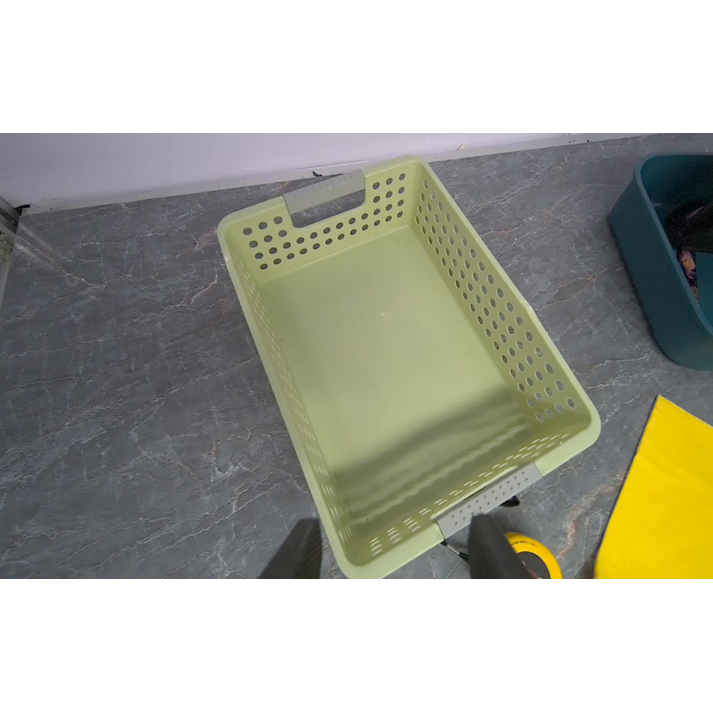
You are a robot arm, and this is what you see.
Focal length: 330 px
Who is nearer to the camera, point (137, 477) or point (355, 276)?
Point (137, 477).

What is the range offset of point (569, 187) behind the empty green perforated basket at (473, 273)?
~10.7 cm.

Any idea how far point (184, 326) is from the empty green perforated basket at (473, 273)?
~30.0 cm.

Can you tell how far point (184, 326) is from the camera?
~36.4 cm.

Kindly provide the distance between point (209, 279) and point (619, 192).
~53.7 cm.

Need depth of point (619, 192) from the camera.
~41.3 cm.

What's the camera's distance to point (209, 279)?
~38.4 cm.

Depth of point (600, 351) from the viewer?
~33.6 cm.

